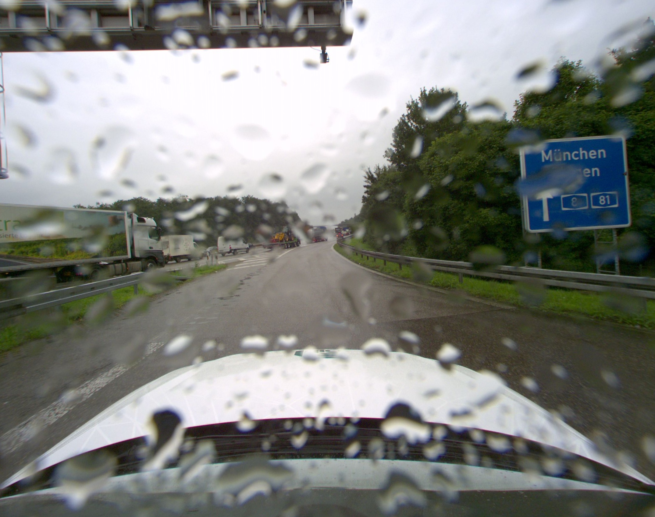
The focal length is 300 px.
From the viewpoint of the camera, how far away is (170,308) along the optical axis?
23.0 ft

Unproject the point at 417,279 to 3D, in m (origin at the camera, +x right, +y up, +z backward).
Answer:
(2.99, -0.66, -10.05)

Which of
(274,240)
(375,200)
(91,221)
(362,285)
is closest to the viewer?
(362,285)

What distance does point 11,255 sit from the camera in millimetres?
11903

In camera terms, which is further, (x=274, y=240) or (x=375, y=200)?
(x=274, y=240)

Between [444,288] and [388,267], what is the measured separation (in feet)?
15.9

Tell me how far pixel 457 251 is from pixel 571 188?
5.96 m

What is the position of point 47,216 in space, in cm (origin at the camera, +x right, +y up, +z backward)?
(-1315, 195, -1320)

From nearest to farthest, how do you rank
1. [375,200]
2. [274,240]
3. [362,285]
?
[362,285]
[375,200]
[274,240]

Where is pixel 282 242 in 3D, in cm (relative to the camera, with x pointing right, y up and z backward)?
(-681, 242, -4428)

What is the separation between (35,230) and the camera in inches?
502

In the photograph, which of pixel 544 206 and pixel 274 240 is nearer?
pixel 544 206

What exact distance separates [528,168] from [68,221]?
19101 mm

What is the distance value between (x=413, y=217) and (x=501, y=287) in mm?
8562

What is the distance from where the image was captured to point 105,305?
24.2 ft

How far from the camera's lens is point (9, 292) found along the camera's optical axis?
6.18 meters

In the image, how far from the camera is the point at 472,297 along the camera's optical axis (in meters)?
7.31

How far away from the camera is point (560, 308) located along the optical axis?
5.76 meters

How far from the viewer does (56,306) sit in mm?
6179

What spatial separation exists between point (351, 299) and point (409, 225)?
30.8ft

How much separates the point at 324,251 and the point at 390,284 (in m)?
23.7

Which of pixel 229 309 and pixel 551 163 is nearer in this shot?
pixel 229 309

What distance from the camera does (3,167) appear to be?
6413mm
